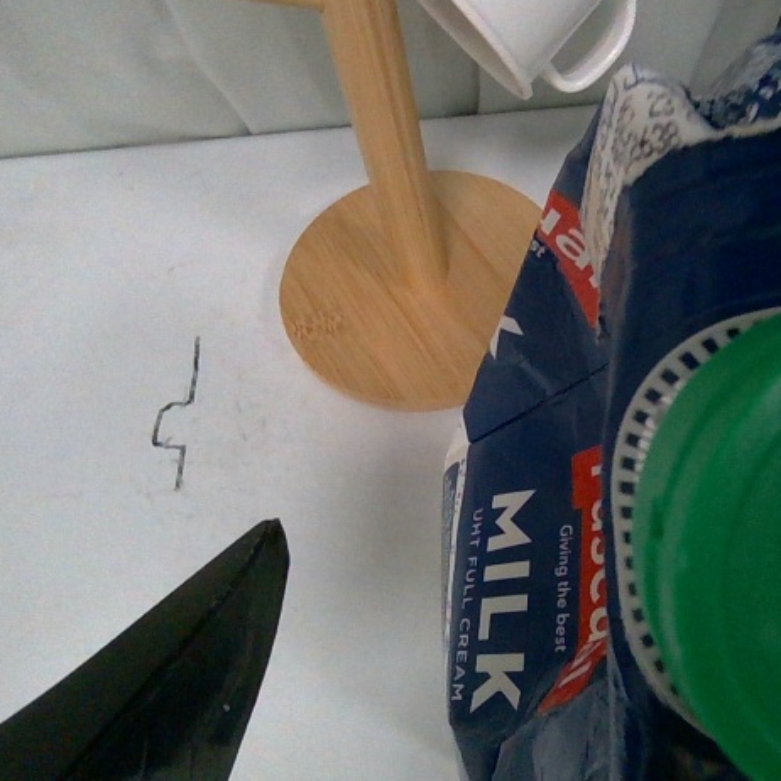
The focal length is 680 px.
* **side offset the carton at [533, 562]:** 0.1 centimeters to the left
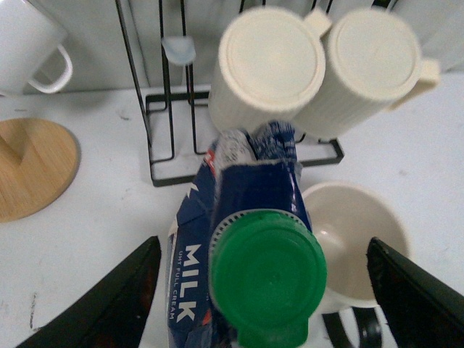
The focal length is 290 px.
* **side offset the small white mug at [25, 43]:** 15.7 centimeters to the left
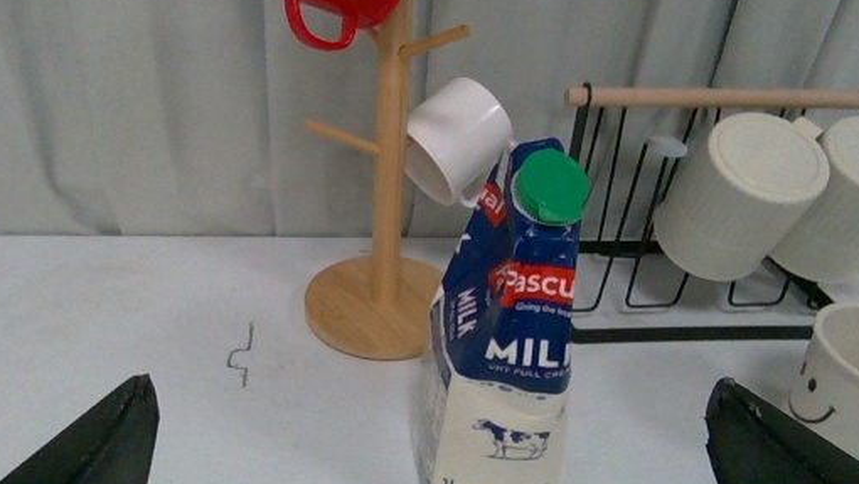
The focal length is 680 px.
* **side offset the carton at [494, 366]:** 5.2 centimeters to the right
